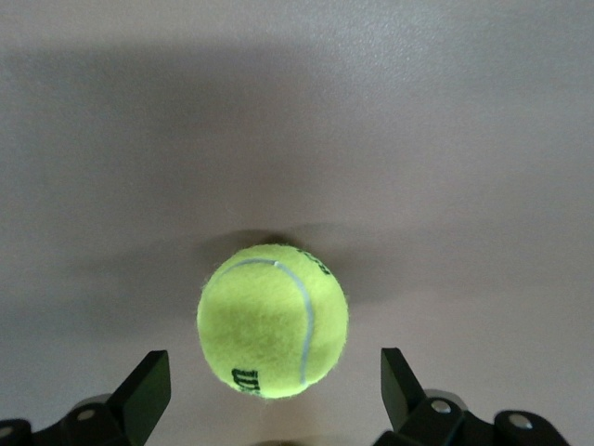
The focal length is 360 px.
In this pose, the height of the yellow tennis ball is 6.0 cm.
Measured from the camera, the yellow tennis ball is 13.8 cm away.
